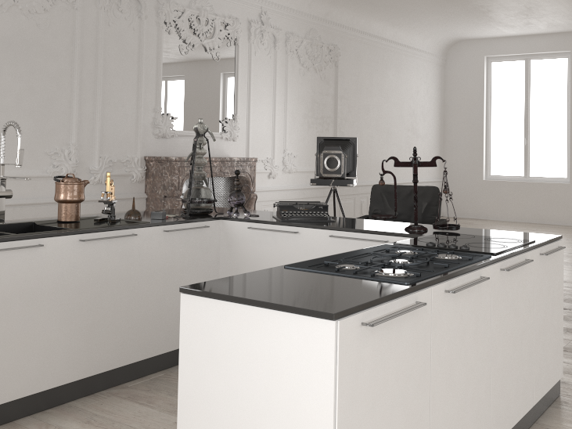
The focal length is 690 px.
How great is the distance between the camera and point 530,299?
341 cm

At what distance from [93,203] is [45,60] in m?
1.58

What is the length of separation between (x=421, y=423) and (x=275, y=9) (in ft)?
26.8

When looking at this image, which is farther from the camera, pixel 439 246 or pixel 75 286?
pixel 75 286

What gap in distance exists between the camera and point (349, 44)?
11.5 meters

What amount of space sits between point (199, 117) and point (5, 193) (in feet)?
16.0

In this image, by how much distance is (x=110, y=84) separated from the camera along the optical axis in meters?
7.45

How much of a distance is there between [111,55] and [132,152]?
3.61 feet

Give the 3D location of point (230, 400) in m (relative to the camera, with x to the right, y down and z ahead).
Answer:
(-0.17, 0.55, 2.16)

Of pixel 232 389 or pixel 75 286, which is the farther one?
pixel 75 286

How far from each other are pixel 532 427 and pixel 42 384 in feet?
7.99

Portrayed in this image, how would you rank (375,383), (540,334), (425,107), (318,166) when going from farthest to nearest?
(425,107), (318,166), (540,334), (375,383)

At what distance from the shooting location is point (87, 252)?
12.3ft

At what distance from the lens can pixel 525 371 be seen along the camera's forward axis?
3385 millimetres

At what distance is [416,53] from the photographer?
13612 millimetres

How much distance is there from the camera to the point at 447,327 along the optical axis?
2.56 metres

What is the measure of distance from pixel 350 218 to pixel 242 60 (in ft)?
16.9

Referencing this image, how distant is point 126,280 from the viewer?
13.1 feet

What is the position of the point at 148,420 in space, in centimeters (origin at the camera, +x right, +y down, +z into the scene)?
(-67, 99, 353)

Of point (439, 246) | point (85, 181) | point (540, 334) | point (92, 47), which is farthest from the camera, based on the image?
point (92, 47)

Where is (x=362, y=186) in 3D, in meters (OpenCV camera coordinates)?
(1.34, -0.49, 12.13)

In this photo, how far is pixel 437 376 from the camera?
251 cm

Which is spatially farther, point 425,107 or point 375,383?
point 425,107
